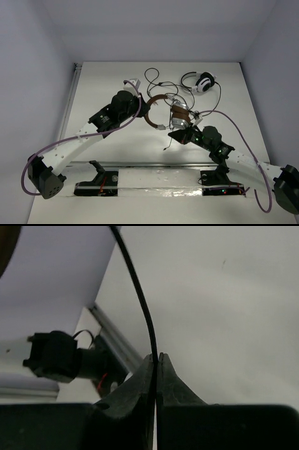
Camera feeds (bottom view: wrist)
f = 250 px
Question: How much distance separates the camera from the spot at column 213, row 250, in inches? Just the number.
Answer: 13

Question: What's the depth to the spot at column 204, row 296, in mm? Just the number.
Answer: 326

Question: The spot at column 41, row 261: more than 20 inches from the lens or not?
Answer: Yes.

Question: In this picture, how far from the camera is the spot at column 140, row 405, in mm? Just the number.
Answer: 76

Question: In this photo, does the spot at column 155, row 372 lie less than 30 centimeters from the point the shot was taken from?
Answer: Yes.

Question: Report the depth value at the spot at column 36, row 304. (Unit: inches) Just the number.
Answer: 28

